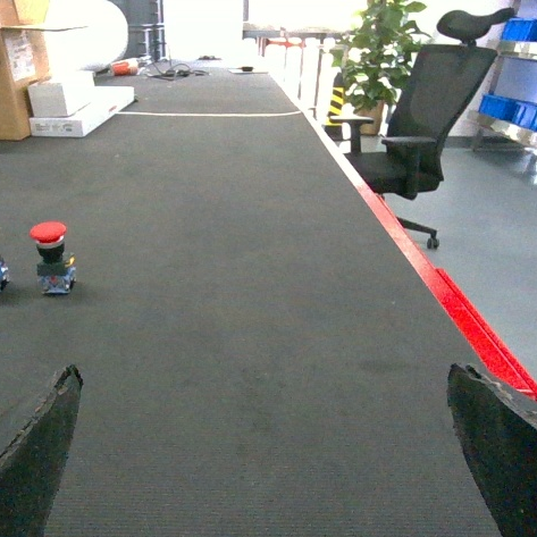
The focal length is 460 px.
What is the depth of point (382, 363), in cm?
43.2
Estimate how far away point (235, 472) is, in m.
0.330
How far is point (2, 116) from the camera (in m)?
1.087
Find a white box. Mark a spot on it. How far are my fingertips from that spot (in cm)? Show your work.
Where the fingertips would meet: at (261, 385), depth ≈ 10.1 cm
White box: at (57, 97), depth ≈ 111.9 cm
Ahead = object depth - fingertip depth = 111.9 - 10.1 = 101.8 cm
Right of the fingertips ≈ -41.0 cm
Down from the fingertips ≈ -47.8 cm
Straight-line distance = √(ahead² + right² + down²) = √(101.8² + (-41.0)² + (-47.8)²) = 119.7 cm
